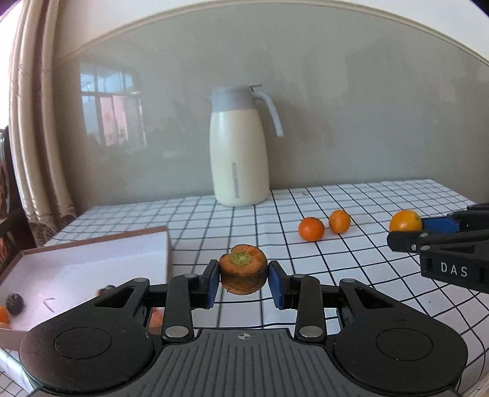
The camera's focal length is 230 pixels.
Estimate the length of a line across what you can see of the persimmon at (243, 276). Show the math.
Physical size ≈ 3.6 cm
Opposite edges: (243, 244), (243, 295)
Size in the image = 295 - 244 = 51 px
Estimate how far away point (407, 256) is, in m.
0.279
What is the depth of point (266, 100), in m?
0.457
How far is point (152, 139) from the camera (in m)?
0.585
